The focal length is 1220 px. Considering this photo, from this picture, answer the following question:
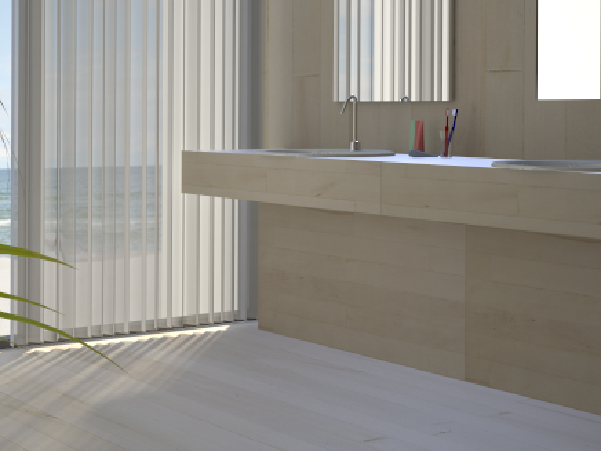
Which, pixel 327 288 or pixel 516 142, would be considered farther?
pixel 327 288

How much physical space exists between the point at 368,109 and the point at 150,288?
1159mm

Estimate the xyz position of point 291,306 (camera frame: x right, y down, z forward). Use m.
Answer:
(-0.04, 0.33, 5.13)

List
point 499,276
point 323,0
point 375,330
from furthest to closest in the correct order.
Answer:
point 323,0 → point 375,330 → point 499,276

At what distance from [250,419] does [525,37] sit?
5.29 ft

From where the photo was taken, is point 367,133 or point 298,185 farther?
point 367,133

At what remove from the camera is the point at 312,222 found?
4992 millimetres

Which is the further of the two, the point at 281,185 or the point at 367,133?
the point at 367,133

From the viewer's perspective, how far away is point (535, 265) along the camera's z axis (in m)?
4.10

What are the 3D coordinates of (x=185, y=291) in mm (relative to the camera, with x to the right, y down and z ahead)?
(-491, 280, 5215)

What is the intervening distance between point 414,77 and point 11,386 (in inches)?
73.3

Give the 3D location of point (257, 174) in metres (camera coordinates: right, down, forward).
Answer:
(-0.16, -0.19, 4.60)

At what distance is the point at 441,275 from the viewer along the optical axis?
4.44 meters

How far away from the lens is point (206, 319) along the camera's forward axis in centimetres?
524

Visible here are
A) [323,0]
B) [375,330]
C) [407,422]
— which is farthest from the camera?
[323,0]

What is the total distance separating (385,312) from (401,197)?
31.5 inches

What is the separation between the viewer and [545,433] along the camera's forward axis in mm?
3711

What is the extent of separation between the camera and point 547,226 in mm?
3541

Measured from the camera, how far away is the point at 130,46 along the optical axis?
4928 mm

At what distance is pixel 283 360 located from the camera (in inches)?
184

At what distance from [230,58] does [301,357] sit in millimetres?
1339

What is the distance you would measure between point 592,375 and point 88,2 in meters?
2.34

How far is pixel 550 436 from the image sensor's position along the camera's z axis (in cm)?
368
